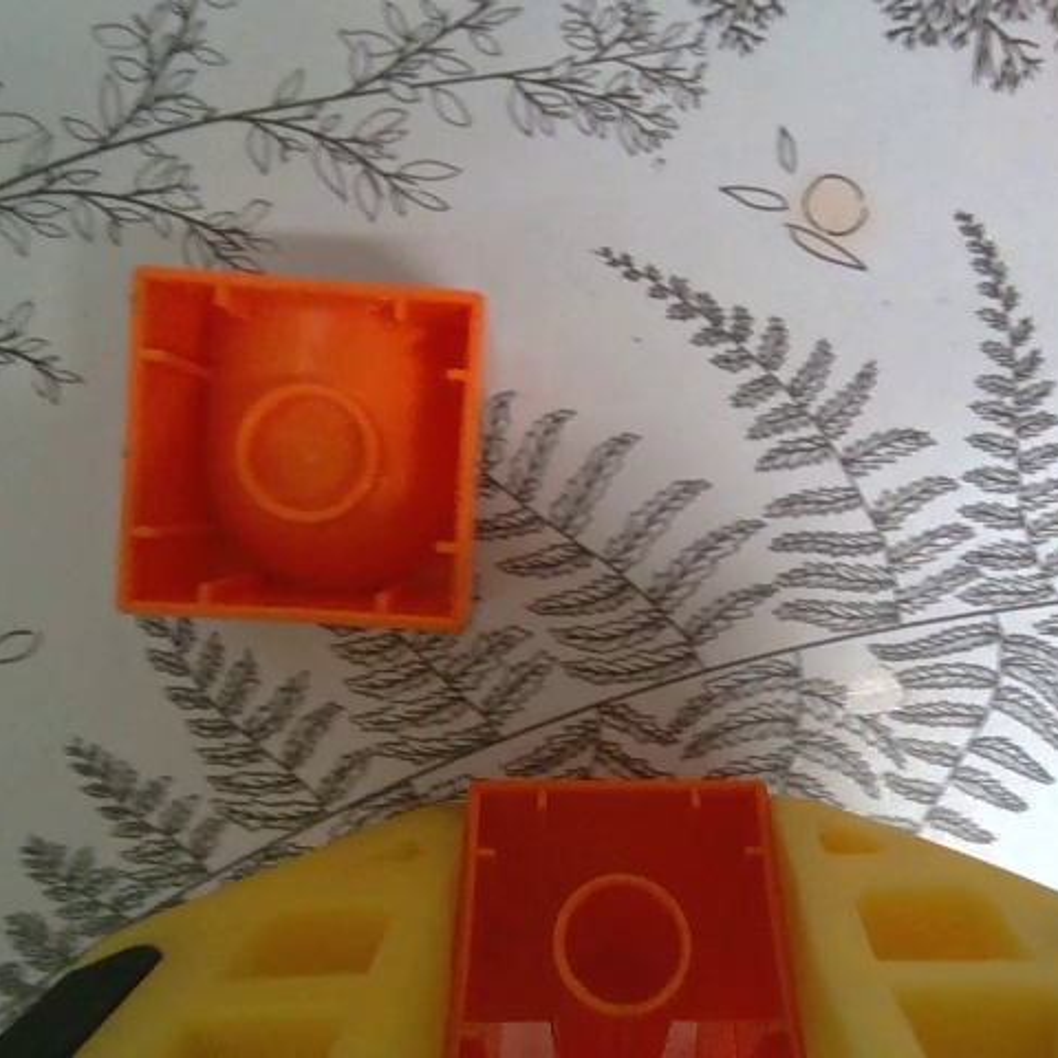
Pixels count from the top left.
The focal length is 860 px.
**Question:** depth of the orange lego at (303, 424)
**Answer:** roughly 8.1 centimeters

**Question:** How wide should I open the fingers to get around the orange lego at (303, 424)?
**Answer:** roughly 3.1 centimeters

